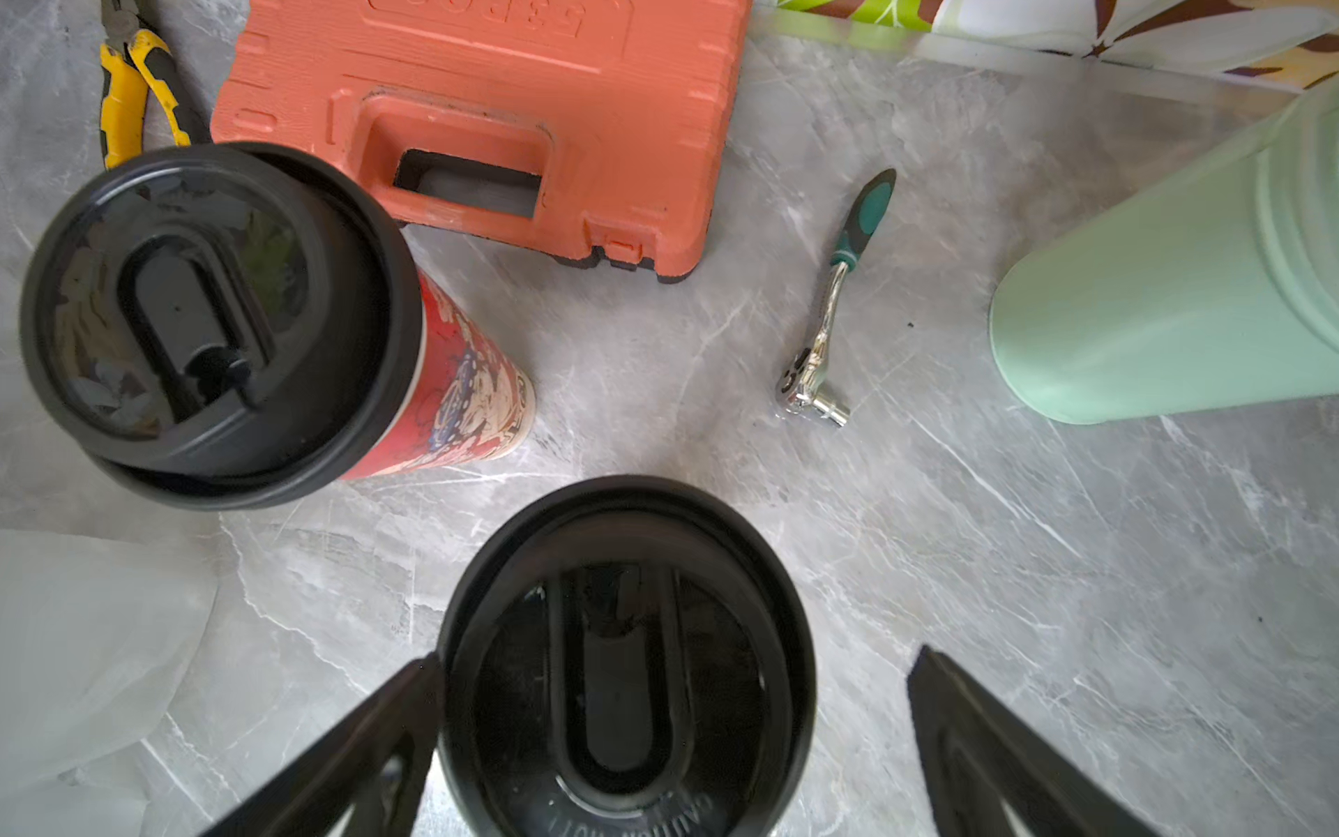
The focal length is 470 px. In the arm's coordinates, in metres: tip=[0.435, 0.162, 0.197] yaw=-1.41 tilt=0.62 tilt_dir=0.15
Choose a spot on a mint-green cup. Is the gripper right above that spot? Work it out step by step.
Mint-green cup: pixel (1174, 309)
Where the gripper would land: (669, 685)
Offset right in the picture ≈ 0.203 m
Offset up in the picture ≈ 0.106 m
Picture right, in the arm's axes = (cos(yaw), sin(yaw)) = (cos(-1.41), sin(-1.41)) = (0.160, -0.987)
Picture up, in the arm's axes = (-sin(yaw), cos(yaw)) = (0.987, 0.160)
Move = offset right * picture right + offset up * picture up = 0.203 * (0.160, -0.987) + 0.106 * (0.987, 0.160) = (0.137, -0.183) m
Target = tip + move = (0.435, 0.162) + (0.137, -0.183) = (0.572, -0.021) m
Length of the move = sqrt(0.137^2 + (-0.183)^2) = 0.229 m
Lined up (within 0.02 m)? 0.229 >= 0.02, so no
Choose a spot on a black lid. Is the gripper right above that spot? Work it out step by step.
Black lid: pixel (216, 321)
Where the gripper would land: (669, 685)
Offset right in the picture ≈ -0.101 m
Offset up in the picture ≈ 0.071 m
Picture right, in the arm's axes = (cos(yaw), sin(yaw)) = (cos(-1.41), sin(-1.41)) = (0.160, -0.987)
Picture up, in the arm's axes = (-sin(yaw), cos(yaw)) = (0.987, 0.160)
Move = offset right * picture right + offset up * picture up = -0.101 * (0.160, -0.987) + 0.071 * (0.987, 0.160) = (0.054, 0.111) m
Target = tip + move = (0.435, 0.162) + (0.054, 0.111) = (0.489, 0.273) m
Length of the move = sqrt(0.054^2 + 0.111^2) = 0.123 m
Lined up (within 0.02 m)? 0.123 >= 0.02, so no
